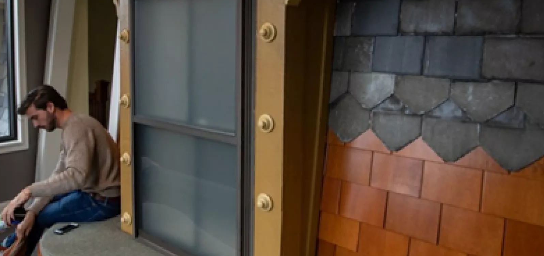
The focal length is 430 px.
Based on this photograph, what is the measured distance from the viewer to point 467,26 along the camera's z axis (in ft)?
4.10

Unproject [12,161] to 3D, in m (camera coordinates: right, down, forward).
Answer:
(-1.99, 0.25, 3.24)

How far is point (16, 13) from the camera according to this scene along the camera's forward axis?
3.07 meters

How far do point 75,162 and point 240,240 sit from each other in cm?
97

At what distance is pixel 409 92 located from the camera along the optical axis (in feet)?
4.48

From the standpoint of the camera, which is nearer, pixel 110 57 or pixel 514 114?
pixel 514 114

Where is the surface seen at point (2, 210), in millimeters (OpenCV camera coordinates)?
(-2060, 624, 3254)

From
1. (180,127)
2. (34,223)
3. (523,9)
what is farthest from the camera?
(34,223)

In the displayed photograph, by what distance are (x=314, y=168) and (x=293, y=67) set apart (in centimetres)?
38

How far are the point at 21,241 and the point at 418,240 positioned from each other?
180 centimetres

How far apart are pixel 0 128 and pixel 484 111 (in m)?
3.36

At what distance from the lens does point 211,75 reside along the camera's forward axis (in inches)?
60.5

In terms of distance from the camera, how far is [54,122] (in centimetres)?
217

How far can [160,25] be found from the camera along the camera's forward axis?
5.54ft

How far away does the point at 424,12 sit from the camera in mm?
1317

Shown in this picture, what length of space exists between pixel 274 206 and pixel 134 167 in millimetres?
803

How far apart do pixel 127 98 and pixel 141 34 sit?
11.7 inches

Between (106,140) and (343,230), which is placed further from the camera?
(106,140)

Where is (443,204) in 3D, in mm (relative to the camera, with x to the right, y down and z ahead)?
(514, 227, 1330)

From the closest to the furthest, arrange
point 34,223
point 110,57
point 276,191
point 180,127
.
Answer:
point 276,191, point 180,127, point 34,223, point 110,57

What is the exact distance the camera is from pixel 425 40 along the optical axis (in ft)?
4.34

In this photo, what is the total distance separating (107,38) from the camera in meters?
4.37

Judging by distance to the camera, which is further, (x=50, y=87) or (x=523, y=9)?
(x=50, y=87)
